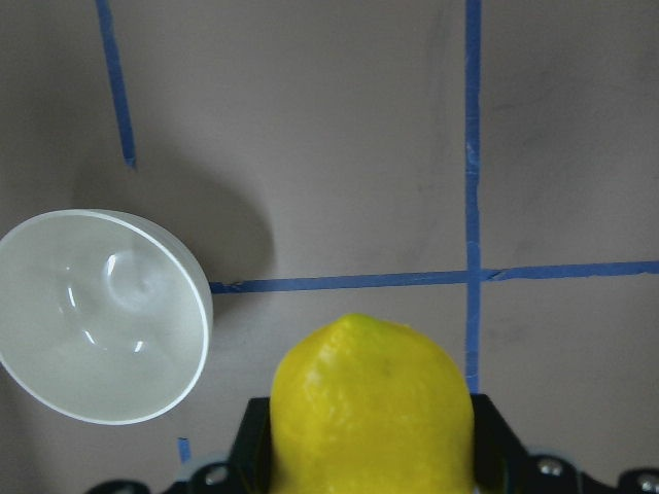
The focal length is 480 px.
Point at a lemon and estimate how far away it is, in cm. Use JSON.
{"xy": [372, 412], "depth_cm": 12.5}
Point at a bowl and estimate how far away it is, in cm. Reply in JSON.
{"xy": [106, 304], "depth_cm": 38.0}
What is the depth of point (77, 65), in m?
0.331
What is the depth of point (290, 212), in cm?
35.1
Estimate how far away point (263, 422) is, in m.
0.138
